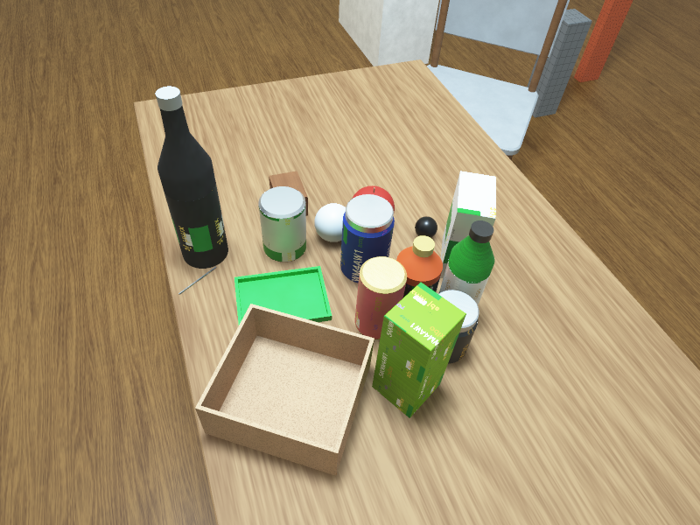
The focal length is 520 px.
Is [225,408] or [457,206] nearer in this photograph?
[225,408]

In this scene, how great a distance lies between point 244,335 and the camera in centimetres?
72.4

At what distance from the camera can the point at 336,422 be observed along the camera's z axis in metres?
0.70

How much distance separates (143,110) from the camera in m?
1.15

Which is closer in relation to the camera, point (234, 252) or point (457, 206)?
point (457, 206)

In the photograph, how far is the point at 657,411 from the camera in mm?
735

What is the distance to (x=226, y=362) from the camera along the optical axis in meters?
0.68

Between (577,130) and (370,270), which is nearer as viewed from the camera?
(370,270)

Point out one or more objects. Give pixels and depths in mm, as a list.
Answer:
- tray (285, 293): 835 mm
- can (283, 223): 808 mm
- bottle (190, 187): 734 mm
- ball (330, 222): 869 mm

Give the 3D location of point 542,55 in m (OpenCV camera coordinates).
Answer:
(0.671, -0.723, 1.824)

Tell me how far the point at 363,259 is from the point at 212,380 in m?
0.29

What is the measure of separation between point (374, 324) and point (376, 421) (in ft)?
0.44

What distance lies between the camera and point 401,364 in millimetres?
642

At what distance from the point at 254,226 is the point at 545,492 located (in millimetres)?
613

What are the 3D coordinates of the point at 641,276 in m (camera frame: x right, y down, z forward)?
(1.103, 0.055, 1.973)

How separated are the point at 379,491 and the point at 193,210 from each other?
46.3 centimetres

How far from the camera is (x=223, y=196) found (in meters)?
0.98

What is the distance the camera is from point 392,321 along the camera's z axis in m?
0.60
